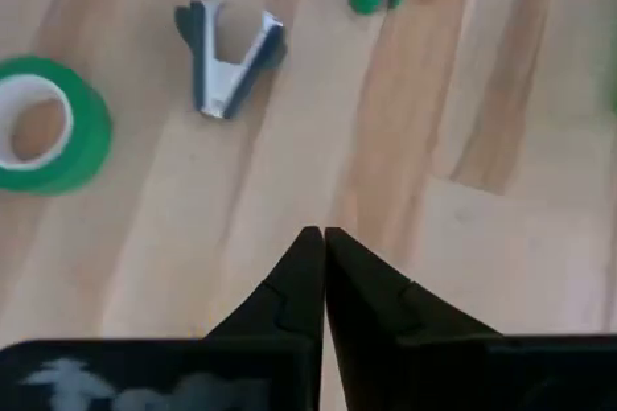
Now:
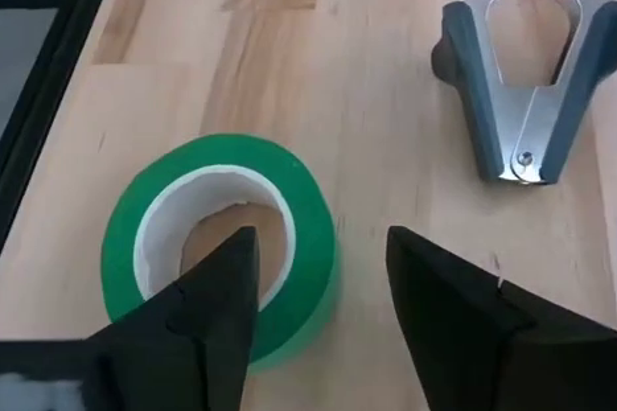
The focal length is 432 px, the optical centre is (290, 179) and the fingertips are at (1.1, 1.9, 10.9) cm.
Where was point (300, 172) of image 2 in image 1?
[84, 90]
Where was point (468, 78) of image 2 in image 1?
[198, 49]
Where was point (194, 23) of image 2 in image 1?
out of view
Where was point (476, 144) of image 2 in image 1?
[196, 89]
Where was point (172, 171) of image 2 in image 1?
[3, 73]
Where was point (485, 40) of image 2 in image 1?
[211, 28]
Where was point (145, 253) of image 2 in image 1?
out of view
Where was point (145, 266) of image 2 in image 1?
out of view
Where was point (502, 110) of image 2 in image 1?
[212, 72]
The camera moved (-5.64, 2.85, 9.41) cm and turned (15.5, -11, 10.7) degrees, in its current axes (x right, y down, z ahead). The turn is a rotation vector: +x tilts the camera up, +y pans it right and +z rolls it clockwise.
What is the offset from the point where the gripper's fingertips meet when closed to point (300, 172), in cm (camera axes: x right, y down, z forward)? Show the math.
In image 1: (84, 90)
Lens distortion: small
Corrected for the turn = (84, 90) rotated by (-15.5, 11, -10.7) degrees = (178, 239)
Disparity in x = 178 - 300 = -122 px
Pixels from centre = 178 - 290 = -112 px
Depth = (focal length · move right - pixels from centre · move ahead) / disparity = (432 · (-5.64) - (-112) · 9.41) / (-122) = (-2436.48 - (-1053.92)) / (-122) = -1382.56 / (-122) = 11.3 cm
Right of the camera = (x - centre x) · depth / focal length = (300 - 290) · 11.3 / 432 = 0.3 cm
Down from the camera = (y - centre y) · depth / focal length = (172 - 179) · 11.3 / 432 = -0.2 cm
Offset = (right, down, depth) - fingertips = (0.3, -0.2, 11.3) - (1.1, 1.9, 10.9) = (-0.8, -2.1, 0.4) cm
Between the fingers? maybe
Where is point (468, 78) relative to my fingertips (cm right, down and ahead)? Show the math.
In image 1: (198, 49)
Lens distortion: small
Corrected for the turn = (198, 49) rotated by (-15.5, 11, -10.7) degrees = (274, 181)
Disparity in x = 274 - 468 = -194 px
Pixels from centre = 274 - 290 = -16 px
Depth = (focal length · move right - pixels from centre · move ahead) / disparity = (432 · (-5.64) - (-16) · 9.41) / (-194) = (-2436.48 - (-150.56)) / (-194) = -2285.92 / (-194) = 11.8 cm
Right of the camera = (x - centre x) · depth / focal length = (468 - 290) · 11.8 / 432 = 4.9 cm
Down from the camera = (y - centre y) · depth / focal length = (78 - 179) · 11.8 / 432 = -2.8 cm
Offset = (right, down, depth) - fingertips = (4.9, -2.8, 11.8) - (1.1, 1.9, 10.9) = (3.8, -4.7, 0.9) cm
Between the fingers? no
